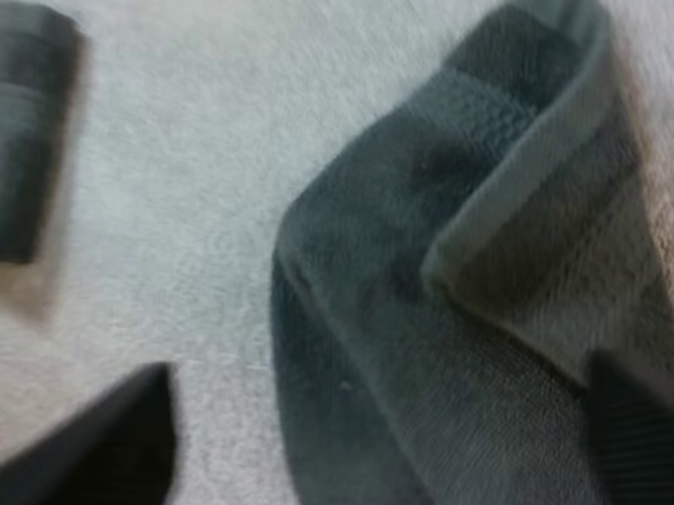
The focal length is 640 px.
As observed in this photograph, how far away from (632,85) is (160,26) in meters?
0.243

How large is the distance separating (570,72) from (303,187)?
0.420ft

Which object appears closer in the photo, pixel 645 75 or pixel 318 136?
pixel 645 75

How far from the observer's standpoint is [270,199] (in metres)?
0.318

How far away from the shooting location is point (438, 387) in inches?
10.01

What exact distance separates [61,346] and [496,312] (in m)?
0.253

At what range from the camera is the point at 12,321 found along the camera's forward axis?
1.276ft

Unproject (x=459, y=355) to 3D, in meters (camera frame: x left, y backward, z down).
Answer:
(-0.046, -0.254, 0.037)

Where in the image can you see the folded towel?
(33, 125)

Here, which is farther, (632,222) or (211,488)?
(211,488)

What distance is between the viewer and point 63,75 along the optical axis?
373mm

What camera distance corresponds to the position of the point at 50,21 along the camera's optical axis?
36.5cm

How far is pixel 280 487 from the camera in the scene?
30.5 centimetres

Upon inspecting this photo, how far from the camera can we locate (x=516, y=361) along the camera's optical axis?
0.247 meters

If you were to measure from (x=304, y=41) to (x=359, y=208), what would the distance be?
9.6 centimetres

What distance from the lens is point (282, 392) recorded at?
0.987 feet

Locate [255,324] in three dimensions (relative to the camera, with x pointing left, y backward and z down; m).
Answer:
(0.044, -0.317, 0.031)
